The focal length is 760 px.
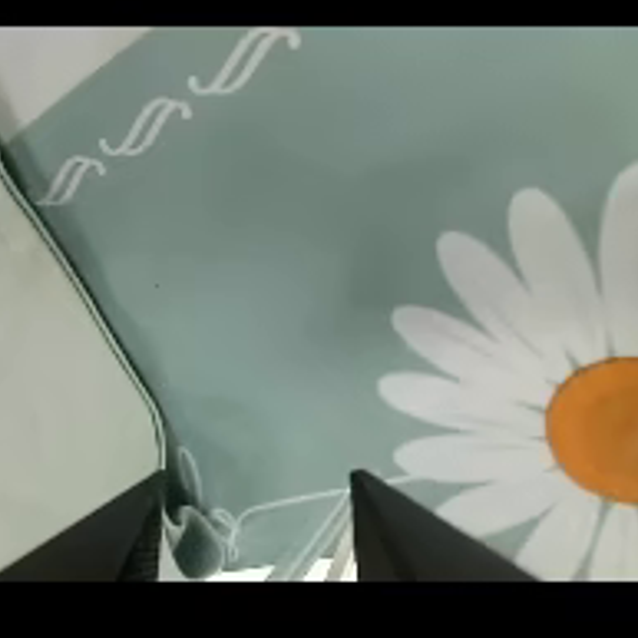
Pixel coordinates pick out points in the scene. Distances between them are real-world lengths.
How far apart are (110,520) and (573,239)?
120 mm

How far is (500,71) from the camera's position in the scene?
17.2cm

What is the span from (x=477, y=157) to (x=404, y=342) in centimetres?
5.3

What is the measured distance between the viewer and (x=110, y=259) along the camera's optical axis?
9.42 inches

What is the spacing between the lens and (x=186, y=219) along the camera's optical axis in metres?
0.221

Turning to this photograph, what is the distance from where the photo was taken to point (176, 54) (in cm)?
20.2

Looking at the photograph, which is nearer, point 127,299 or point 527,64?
point 527,64

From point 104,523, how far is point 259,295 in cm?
8.9

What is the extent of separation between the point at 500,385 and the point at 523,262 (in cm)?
3.4

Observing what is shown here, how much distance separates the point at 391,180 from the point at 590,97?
0.047 meters

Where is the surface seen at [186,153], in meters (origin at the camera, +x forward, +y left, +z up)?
(0.212, 0.037, 0.047)

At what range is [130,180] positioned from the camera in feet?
0.734

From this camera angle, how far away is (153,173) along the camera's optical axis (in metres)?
0.220

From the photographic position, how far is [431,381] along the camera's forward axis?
21.0cm

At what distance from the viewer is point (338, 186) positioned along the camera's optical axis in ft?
0.649

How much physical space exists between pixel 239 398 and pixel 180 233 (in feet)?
0.183

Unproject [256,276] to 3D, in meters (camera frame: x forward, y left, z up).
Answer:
(0.219, 0.018, 0.012)

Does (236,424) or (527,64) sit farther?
(236,424)

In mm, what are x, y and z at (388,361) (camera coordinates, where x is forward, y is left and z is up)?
(213, -19, -12)

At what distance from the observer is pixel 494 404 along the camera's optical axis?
20.5 centimetres
